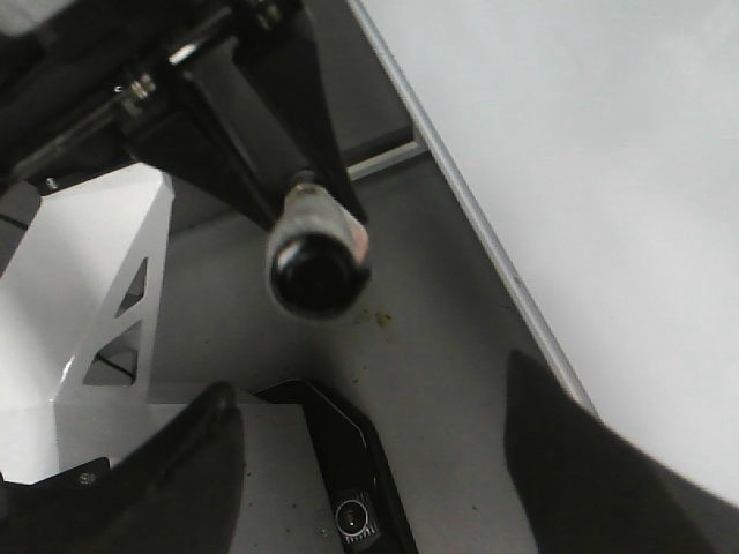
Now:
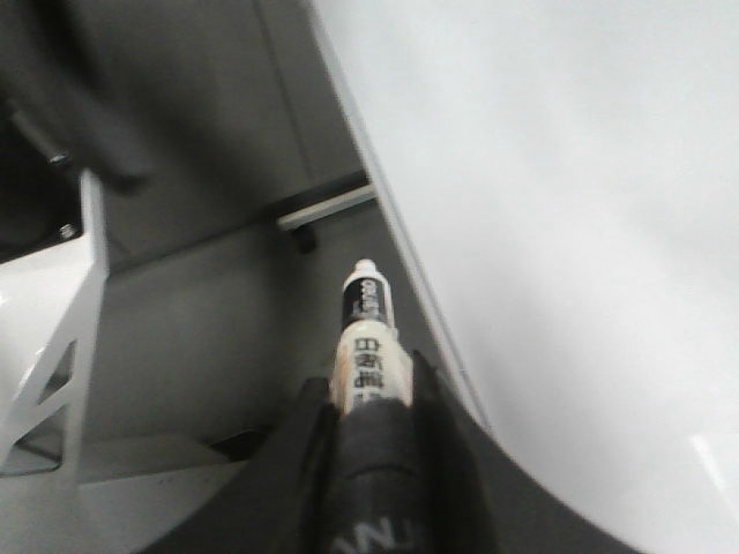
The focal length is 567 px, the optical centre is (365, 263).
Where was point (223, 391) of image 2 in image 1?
[262, 348]
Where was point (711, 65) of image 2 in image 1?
out of view
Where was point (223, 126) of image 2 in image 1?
hidden
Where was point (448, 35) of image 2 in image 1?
out of view
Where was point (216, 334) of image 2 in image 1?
[252, 294]
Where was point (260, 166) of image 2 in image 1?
hidden
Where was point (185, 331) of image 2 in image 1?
[222, 293]
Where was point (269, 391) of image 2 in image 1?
[306, 346]
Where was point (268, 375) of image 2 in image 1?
[304, 331]
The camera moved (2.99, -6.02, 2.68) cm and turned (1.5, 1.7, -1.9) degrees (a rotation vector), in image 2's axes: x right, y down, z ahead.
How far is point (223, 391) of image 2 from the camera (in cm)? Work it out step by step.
Match in image 1: (262, 348)
Lens distortion: small
Corrected for the turn = (262, 348) rotated by (-1.5, -1.7, 1.9) degrees = (241, 360)
Parallax in y = 360 − 391 = -31 px
Pixels from centre = 360 − 263 = 97 px
Depth = (focal length × move down − pixels from centre × move ahead) ÷ parallax = (567 × (-6.02) − 97 × 2.68) ÷ (-31) = (-3413.34 − 259.96) ÷ (-31) = -3673.3 ÷ (-31) = 118.5 cm
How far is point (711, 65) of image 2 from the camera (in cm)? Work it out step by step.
Match in image 1: out of view, so can't triangulate
Depth ≈ 27.8 cm
